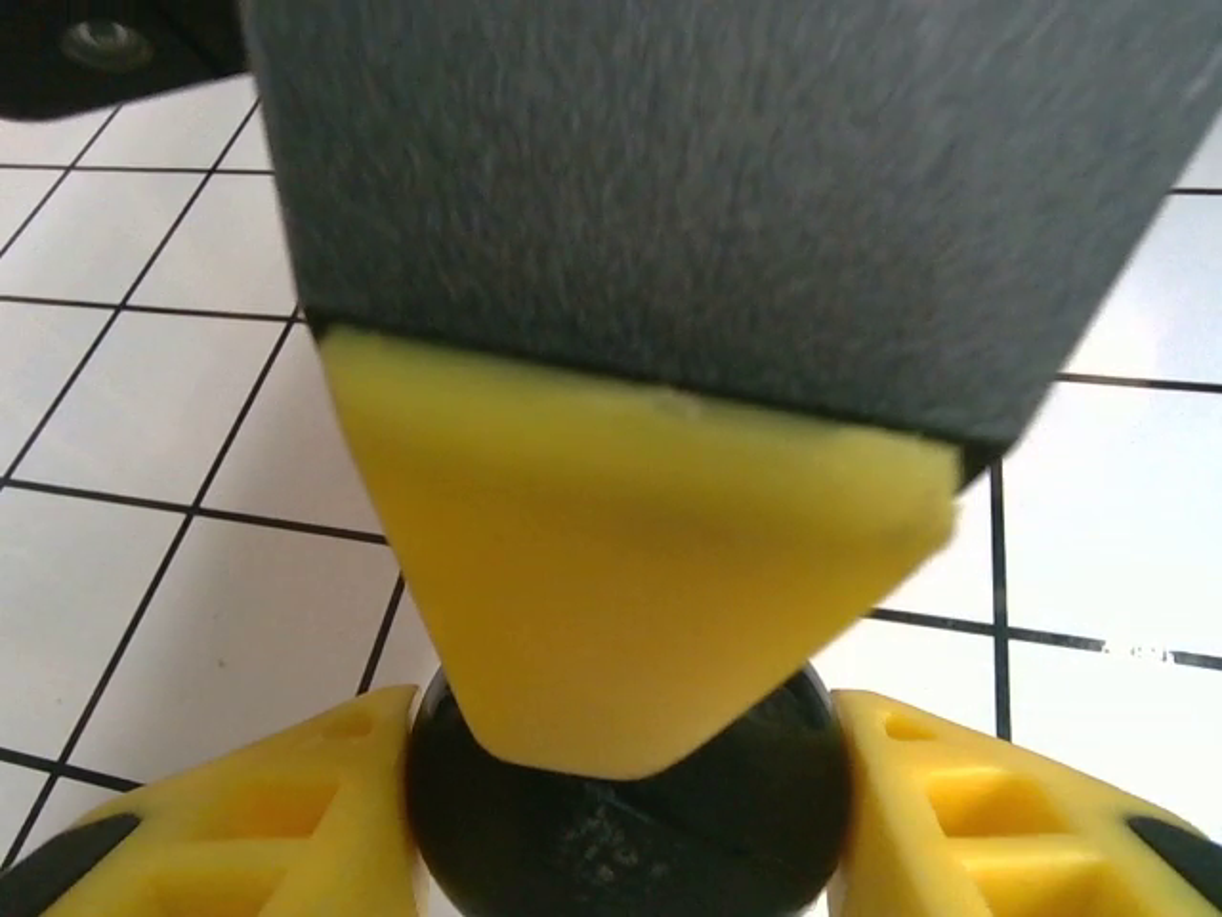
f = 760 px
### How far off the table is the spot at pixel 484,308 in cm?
21.7 cm

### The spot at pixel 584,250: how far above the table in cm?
21.8 cm

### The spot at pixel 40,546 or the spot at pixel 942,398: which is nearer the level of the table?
the spot at pixel 40,546

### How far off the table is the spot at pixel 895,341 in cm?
21.3 cm

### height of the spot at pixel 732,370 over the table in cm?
21.3 cm

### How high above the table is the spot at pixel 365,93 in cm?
22.5 cm

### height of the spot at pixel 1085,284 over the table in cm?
21.4 cm

